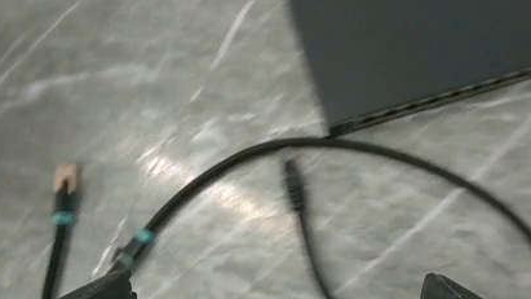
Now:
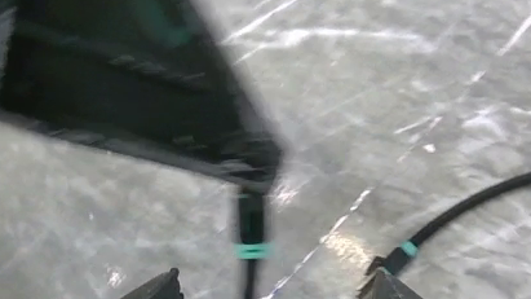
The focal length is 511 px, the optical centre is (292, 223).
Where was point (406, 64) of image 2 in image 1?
[135, 95]
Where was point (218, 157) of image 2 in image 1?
moved
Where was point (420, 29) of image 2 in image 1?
[142, 59]
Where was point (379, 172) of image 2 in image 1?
[129, 200]
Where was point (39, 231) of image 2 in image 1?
out of view
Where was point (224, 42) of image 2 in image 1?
out of view
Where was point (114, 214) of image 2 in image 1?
out of view
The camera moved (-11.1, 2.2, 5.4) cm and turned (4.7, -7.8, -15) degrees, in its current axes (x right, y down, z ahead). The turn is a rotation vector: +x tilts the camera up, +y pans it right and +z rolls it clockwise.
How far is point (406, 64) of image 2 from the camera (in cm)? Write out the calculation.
Match in image 1: (135, 95)
Lens distortion: small
Without the rotation = (135, 95) rotated by (-4.7, 7.8, 15) degrees = (241, 116)
Parallax in x = 241 - 406 = -165 px
Pixels from centre = 241 - 292 = -51 px
Depth = (focal length · move right - pixels from centre · move ahead) / parallax = (511 · (-11.1) - (-51) · 5.4) / (-165) = (-5672.1 - (-275.4)) / (-165) = -5396.7 / (-165) = 32.7 cm
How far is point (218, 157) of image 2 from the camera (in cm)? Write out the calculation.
Match in image 1: it moved, so can't triangulate
Estimated depth ≈ 15.1 cm
